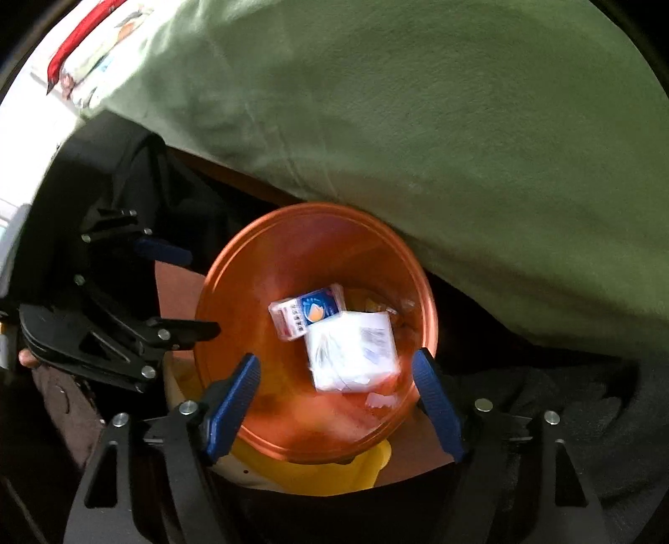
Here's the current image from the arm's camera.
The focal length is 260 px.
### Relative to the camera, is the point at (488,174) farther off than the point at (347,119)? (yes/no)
no

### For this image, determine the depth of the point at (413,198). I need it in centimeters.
14.9 centimetres

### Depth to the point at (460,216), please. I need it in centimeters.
13.7 centimetres

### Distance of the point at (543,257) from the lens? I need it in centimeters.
11.4 centimetres

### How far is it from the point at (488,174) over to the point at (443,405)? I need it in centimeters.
10.4 centimetres

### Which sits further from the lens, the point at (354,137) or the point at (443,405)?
the point at (354,137)

